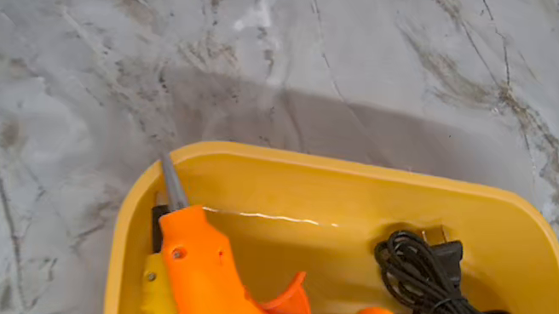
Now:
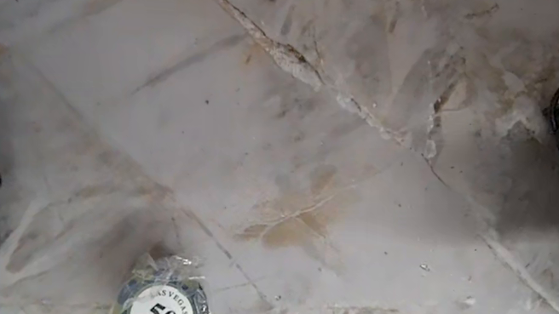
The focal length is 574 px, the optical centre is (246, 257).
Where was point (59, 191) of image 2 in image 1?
out of view
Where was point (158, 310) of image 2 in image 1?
out of view
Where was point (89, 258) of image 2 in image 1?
out of view
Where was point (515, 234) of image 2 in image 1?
out of view
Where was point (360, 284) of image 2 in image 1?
out of view
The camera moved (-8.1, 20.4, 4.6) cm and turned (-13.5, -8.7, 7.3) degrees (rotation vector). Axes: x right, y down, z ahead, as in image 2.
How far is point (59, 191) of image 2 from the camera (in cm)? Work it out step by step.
In image 1: out of view, so can't triangulate
Estimated depth ≈ 26.4 cm
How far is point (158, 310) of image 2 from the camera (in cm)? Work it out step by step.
In image 1: out of view, so can't triangulate
Estimated depth ≈ 23.3 cm
